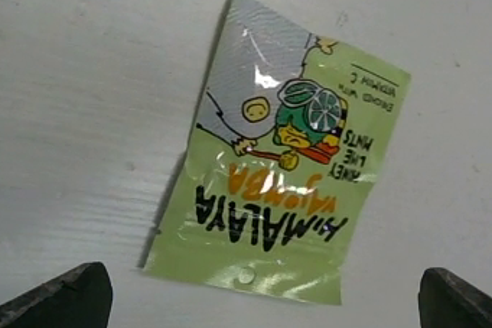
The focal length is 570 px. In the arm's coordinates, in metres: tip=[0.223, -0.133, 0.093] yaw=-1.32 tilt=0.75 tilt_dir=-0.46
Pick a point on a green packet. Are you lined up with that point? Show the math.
Green packet: pixel (297, 111)
Going straight down, the gripper lands at: (167, 205)
Offset right in the image ≈ 0.052 m
Offset up in the image ≈ 0.031 m
Image right, in the arm's axes = (cos(yaw), sin(yaw)) = (cos(-1.32), sin(-1.32)) = (0.248, -0.969)
Image up, in the arm's axes = (-sin(yaw), cos(yaw)) = (0.969, 0.248)
Move = offset right × image right + offset up × image up = 0.052 × (0.248, -0.969) + 0.031 × (0.969, 0.248) = (0.043, -0.043) m
New position = tip + move = (0.223, -0.133) + (0.043, -0.043) = (0.266, -0.176) m
Distance to move = √(0.043² + (-0.043)²) = 0.061 m
Lined up (within 0.02 m)? 0.061 ≥ 0.02, so no
